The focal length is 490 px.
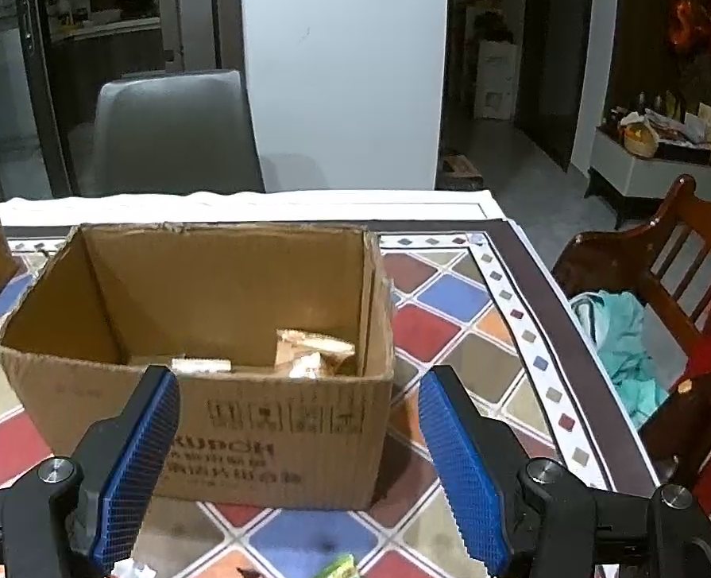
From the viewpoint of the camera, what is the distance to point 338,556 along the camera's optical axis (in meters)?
0.30

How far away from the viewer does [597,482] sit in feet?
1.13

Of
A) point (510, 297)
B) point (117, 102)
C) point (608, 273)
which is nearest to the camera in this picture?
point (510, 297)

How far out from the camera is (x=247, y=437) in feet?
0.87

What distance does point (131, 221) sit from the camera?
65.6 centimetres

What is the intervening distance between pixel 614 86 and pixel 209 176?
210.6 centimetres

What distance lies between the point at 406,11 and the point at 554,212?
4.620ft

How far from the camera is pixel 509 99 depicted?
337.2cm

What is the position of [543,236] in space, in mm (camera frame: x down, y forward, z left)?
(-220, 2097, -855)

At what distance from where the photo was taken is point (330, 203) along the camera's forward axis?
0.71 metres

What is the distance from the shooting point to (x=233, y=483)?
302mm

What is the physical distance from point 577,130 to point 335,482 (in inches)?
108.66

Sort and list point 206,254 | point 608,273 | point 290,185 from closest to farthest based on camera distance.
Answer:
point 206,254 < point 608,273 < point 290,185

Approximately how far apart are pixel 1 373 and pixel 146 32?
10.900ft

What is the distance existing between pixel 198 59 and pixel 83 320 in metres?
1.36

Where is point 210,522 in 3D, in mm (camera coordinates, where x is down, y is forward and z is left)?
(171, 314, 99)

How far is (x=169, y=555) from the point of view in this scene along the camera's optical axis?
11.34 inches

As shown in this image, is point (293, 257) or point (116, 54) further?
point (116, 54)

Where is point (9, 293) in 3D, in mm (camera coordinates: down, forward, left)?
(16, 501, 428)

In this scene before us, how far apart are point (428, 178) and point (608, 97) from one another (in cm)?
135.5

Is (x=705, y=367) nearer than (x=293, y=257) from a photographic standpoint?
No

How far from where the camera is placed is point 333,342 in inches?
15.46
